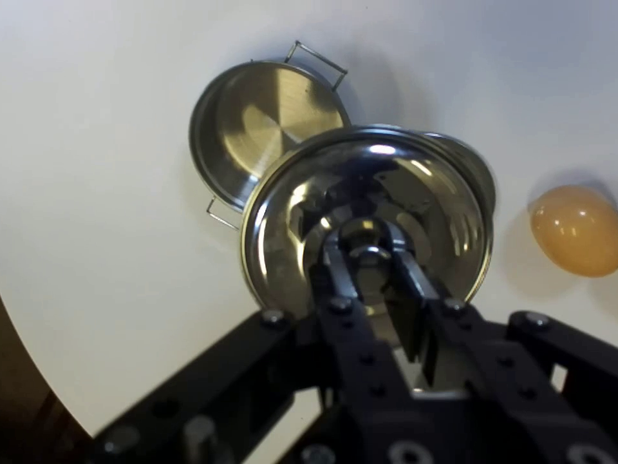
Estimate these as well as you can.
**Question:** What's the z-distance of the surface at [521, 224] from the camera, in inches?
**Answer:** 12.5

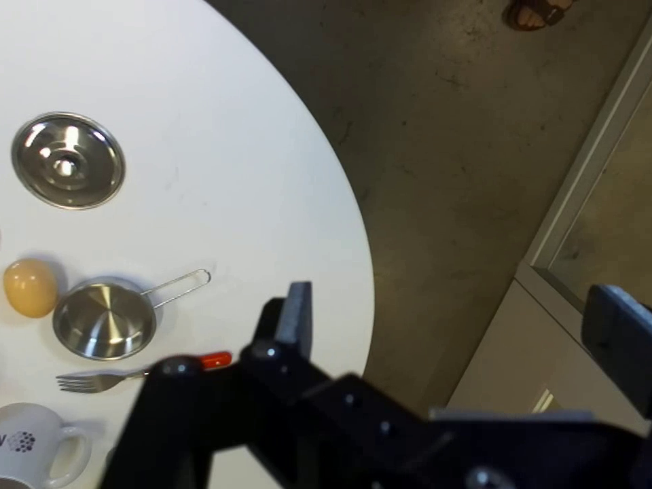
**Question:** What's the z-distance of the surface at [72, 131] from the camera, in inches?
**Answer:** 17.8

